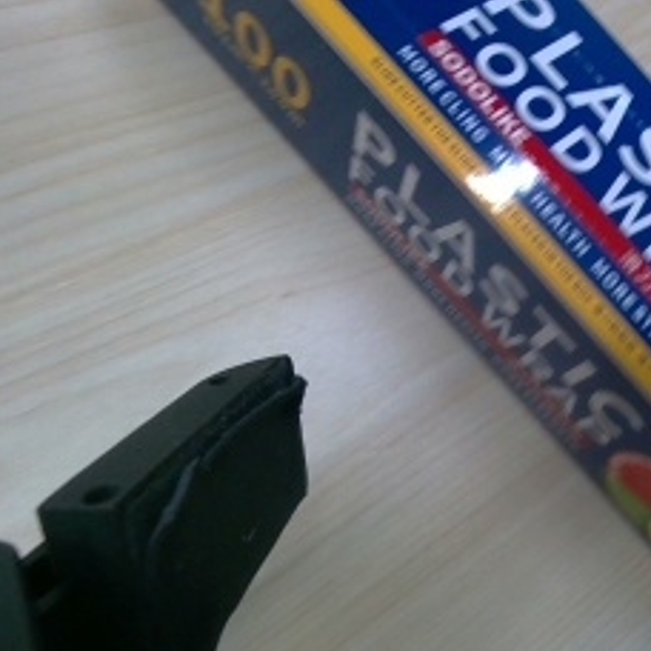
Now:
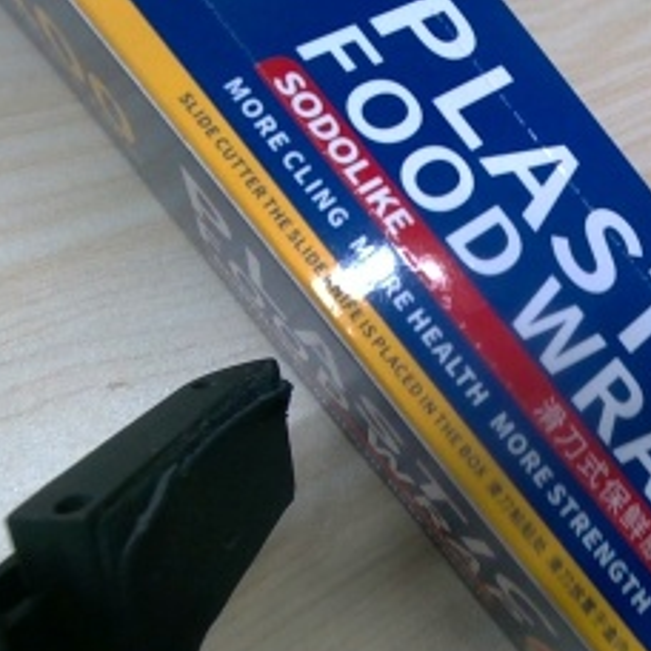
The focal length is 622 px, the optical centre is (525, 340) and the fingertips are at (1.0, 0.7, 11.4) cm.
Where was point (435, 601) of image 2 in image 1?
[529, 457]
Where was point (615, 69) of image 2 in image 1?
[634, 43]
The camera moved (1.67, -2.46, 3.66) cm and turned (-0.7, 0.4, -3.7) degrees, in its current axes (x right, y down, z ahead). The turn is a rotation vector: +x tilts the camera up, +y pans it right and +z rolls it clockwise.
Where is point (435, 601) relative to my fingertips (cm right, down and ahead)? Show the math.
Match in image 1: (529, 457)
Lens distortion: small
Without the rotation = (529, 457) rotated by (0.7, -0.4, 3.7) degrees = (517, 449)
Parallax in y = 449 - 601 = -152 px
Pixels from centre = 449 - 340 = 109 px
Depth = (focal length · move down - pixels from centre · move ahead) / parallax = (622 · (-2.46) - 109 · 3.66) / (-152) = (-1530.12 - 398.94) / (-152) = -1929.06 / (-152) = 12.7 cm
Right of the camera = (x - centre x) · depth / focal length = (435 - 525) · 12.7 / 622 = -1.8 cm
Down from the camera = (y - centre y) · depth / focal length = (601 - 340) · 12.7 / 622 = 5.3 cm
Offset = (right, down, depth) - fingertips = (-1.8, 5.3, 12.7) - (1.0, 0.7, 11.4) = (-2.8, 4.6, 1.3) cm
Between the fingers? no
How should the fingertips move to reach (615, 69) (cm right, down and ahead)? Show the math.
Match in image 1: (634, 43)
Lens distortion: small
Without the rotation = (634, 43) rotated by (0.7, -0.4, 3.7) degrees = (649, 42)
Parallax in x = 649 - 615 = 34 px
Pixels from centre = 649 - 525 = 124 px
Depth = (focal length · move right - pixels from centre · move ahead) / parallax = (622 · 1.67 - 124 · 3.66) / 34 = (1038.74 - 453.84) / 34 = 584.9 / 34 = 17.2 cm
Right of the camera = (x - centre x) · depth / focal length = (615 - 525) · 17.2 / 622 = 2.5 cm
Down from the camera = (y - centre y) · depth / focal length = (69 - 340) · 17.2 / 622 = -7.5 cm
Offset = (right, down, depth) - fingertips = (2.5, -7.5, 17.2) - (1.0, 0.7, 11.4) = (1.5, -8.2, 5.8) cm
Between the fingers? no
